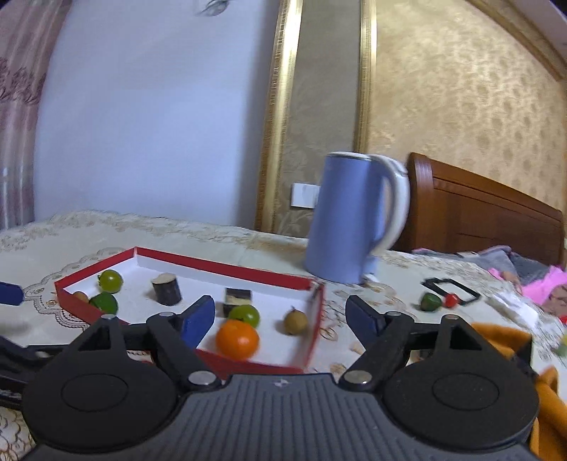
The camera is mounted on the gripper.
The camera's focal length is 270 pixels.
To centre the green fruit at <431, 302> in view, should the wrist camera pan right or left? right
If the photo is revealed on screen with an upward wipe, which of the brownish longan-like fruit at <295, 322> or the blue kettle shows up first? the brownish longan-like fruit
If a sensor reports each object's distance from the lens in meters, which reading would be lower, the brownish longan-like fruit at <295, 322> or the blue kettle? the brownish longan-like fruit
For a time-of-flight sensor at the lens, would the brownish longan-like fruit at <295, 322> or the blue kettle return its echo earlier? Answer the brownish longan-like fruit at <295, 322> or the blue kettle. the brownish longan-like fruit
If only the left half of the picture were blacked out, would the green fruit at <431, 302> be mostly blacked out too? no
